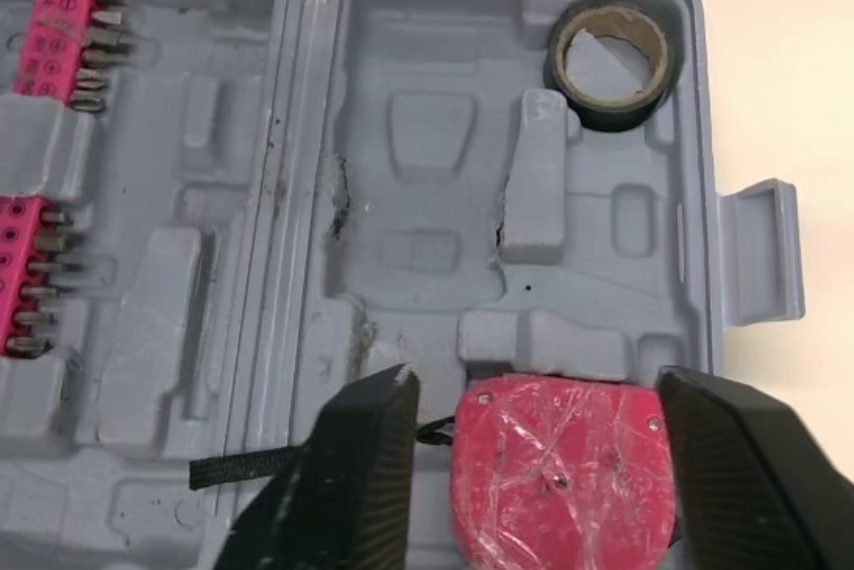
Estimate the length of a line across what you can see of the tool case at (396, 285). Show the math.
Physical size ≈ 21.8 cm
Edges: (44, 285), (801, 285)
Size in pixels = 801 − 44 = 757 px
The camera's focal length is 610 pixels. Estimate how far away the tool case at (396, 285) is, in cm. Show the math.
Depth = focal length × physical size / size in pixels = 610 × 21.8 / 757 = 17.6 cm
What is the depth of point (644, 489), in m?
0.160
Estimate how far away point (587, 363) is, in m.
0.172
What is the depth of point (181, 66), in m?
0.200
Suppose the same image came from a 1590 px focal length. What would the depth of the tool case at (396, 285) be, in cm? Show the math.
Depth = focal length × physical size / size in pixels = 1590 × 21.8 / 757 = 45.8 cm
